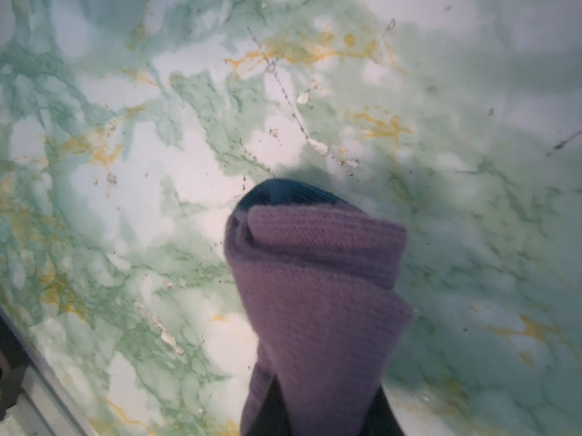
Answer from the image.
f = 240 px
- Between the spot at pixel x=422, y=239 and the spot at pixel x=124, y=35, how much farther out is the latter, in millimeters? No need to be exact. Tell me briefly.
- By about 64 mm.
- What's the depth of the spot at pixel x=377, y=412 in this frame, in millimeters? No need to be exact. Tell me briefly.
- Roughly 59 mm from the viewpoint.
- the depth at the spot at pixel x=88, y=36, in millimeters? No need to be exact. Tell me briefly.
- Somewhere near 171 mm.
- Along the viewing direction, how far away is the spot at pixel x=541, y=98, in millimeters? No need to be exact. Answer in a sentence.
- I'd say 73 mm.
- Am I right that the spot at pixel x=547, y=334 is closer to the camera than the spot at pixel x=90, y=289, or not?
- yep
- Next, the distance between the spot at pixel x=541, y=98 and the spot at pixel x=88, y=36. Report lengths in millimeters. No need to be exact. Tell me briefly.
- Estimated: 247 mm.
